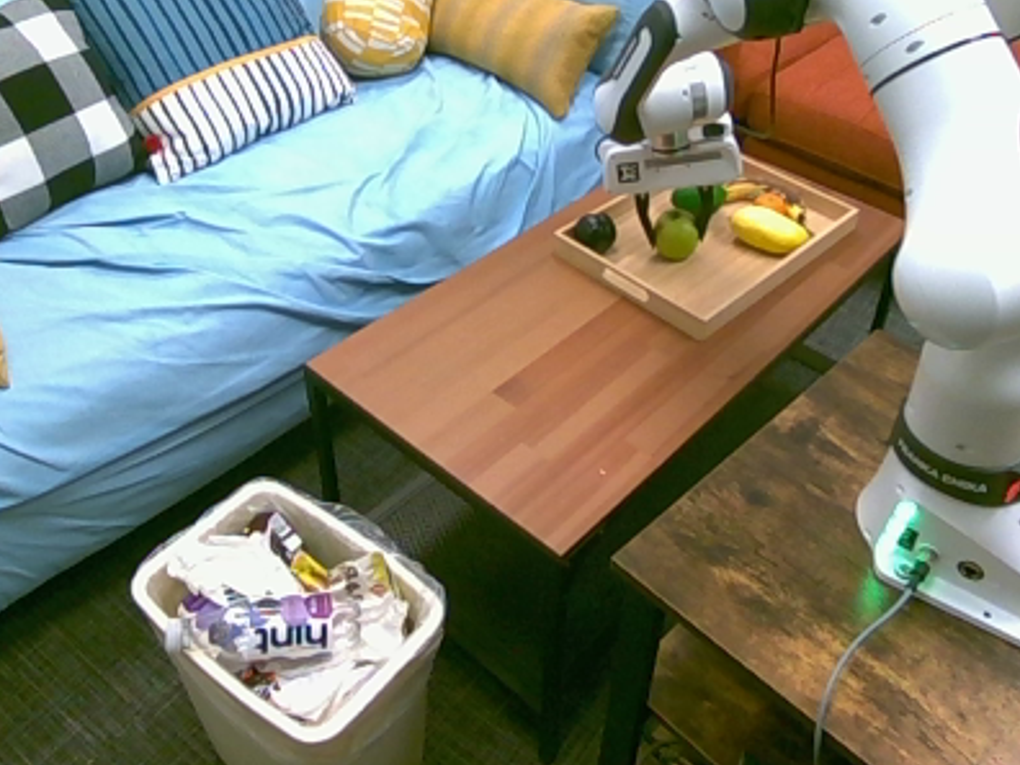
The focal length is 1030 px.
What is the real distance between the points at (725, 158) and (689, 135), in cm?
7.6
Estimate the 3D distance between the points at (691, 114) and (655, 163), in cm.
17.4
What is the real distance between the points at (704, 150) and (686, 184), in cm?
5.7
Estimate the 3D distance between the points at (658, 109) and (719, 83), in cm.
9.1
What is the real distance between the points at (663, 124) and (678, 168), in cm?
18.4
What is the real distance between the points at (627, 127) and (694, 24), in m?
0.191
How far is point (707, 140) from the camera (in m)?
1.431
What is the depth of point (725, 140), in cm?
143.7
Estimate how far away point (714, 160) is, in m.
1.462
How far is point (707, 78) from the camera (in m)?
1.298
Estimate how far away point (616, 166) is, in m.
1.471
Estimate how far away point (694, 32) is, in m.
1.135
